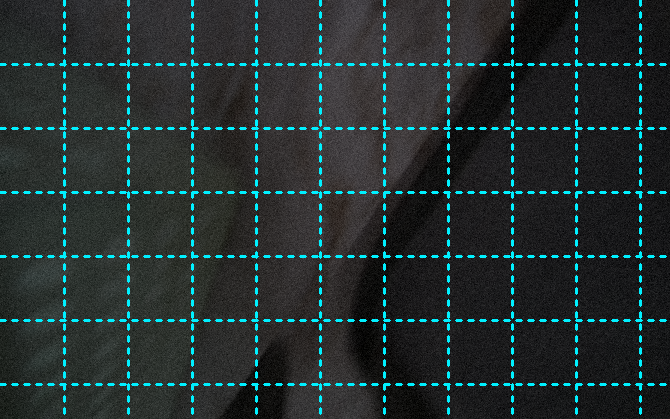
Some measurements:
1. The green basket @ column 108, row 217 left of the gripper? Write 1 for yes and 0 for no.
1
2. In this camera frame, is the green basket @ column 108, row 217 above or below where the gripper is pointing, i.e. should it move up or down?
up
